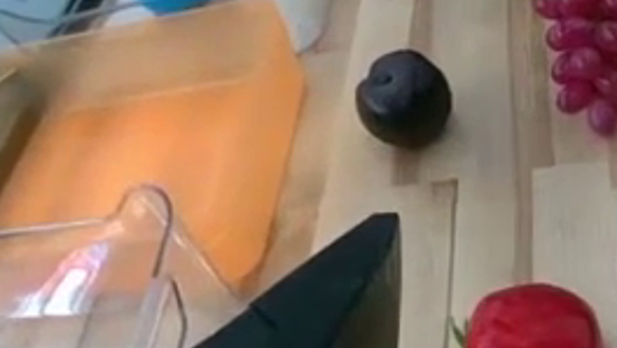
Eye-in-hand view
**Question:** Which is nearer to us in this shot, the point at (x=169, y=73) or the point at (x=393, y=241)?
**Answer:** point at (x=393, y=241)

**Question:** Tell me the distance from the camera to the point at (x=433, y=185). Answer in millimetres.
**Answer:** 447

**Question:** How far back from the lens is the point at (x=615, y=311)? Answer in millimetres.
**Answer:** 354

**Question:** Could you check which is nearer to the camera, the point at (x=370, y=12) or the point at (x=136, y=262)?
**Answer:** point at (x=136, y=262)

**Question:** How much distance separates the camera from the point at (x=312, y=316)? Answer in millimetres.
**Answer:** 75

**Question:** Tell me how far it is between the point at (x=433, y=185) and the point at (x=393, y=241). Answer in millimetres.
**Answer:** 356

